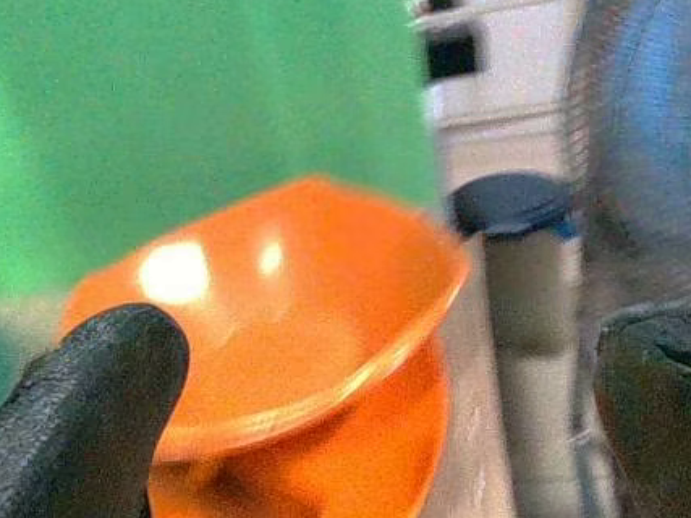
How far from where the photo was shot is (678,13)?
1.548 ft

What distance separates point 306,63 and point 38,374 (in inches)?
12.75

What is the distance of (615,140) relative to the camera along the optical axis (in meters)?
0.527

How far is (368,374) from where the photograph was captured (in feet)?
0.808

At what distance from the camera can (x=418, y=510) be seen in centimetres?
25.1

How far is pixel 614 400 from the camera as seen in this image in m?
0.094

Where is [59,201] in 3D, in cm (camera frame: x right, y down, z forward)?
(-18.6, -3.7, 42.7)

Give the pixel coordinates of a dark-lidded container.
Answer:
[520, 258]

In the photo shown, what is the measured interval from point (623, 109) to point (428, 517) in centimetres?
37.9

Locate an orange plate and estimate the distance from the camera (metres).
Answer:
(355, 488), 0.267 metres

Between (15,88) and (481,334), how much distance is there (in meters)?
0.306

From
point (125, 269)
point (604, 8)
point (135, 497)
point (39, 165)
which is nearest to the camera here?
point (135, 497)

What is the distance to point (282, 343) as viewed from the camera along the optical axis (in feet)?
1.130

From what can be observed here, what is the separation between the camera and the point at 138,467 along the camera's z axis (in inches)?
3.23

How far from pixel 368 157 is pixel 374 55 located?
0.059m

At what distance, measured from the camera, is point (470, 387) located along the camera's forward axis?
0.312m

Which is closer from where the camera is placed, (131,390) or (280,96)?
(131,390)

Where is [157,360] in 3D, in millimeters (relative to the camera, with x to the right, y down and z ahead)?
(-26, 14, 91)

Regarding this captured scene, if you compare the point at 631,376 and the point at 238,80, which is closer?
the point at 631,376
